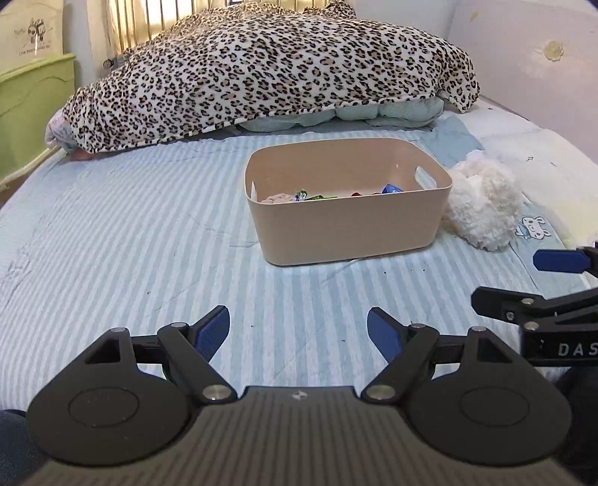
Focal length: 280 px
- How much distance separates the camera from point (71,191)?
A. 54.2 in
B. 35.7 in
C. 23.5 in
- C.
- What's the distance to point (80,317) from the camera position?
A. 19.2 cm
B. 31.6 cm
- B.
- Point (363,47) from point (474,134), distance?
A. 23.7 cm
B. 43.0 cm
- B.
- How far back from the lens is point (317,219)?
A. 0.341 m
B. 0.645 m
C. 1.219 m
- A.
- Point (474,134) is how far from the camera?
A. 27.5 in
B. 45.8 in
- A.
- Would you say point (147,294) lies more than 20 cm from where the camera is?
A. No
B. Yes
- B.
